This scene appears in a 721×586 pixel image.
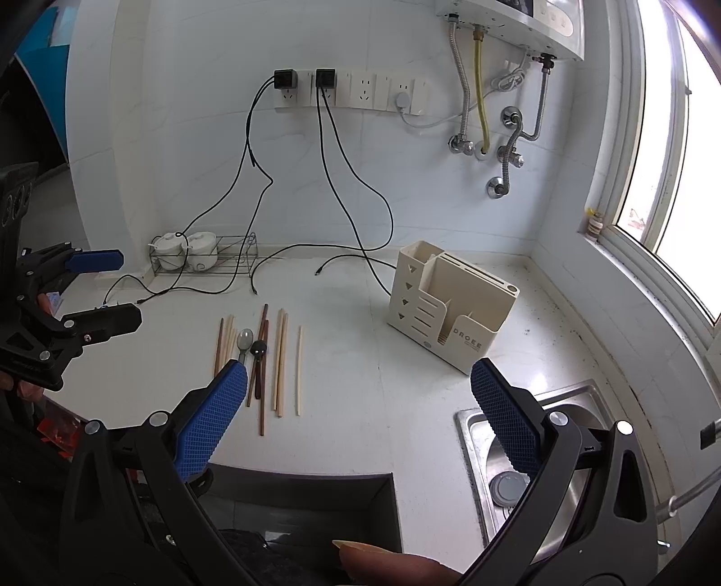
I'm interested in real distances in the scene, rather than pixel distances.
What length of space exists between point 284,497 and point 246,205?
0.757 m

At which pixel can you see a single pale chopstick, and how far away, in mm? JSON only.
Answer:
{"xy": [298, 369], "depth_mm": 459}

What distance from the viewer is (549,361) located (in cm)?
49.9

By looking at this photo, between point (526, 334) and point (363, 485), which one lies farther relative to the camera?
point (526, 334)

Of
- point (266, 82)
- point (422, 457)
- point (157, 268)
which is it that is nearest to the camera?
point (422, 457)

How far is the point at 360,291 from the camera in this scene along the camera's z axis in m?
0.653

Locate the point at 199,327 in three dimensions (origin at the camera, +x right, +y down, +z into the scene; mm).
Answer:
(-337, 88, 515)

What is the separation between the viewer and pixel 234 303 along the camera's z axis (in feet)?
1.923

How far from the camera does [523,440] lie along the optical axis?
0.066 metres

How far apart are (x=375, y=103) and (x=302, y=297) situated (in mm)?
479

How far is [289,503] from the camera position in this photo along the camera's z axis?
0.595 m

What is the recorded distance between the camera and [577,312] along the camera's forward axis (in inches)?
23.31

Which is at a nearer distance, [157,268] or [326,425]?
[326,425]

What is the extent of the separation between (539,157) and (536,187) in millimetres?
98

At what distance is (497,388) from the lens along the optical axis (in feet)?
0.292

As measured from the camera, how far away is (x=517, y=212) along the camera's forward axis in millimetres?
721

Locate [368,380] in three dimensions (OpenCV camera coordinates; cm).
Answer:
(1.6, 16.0, 45.6)

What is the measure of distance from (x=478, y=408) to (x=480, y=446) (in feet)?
0.230
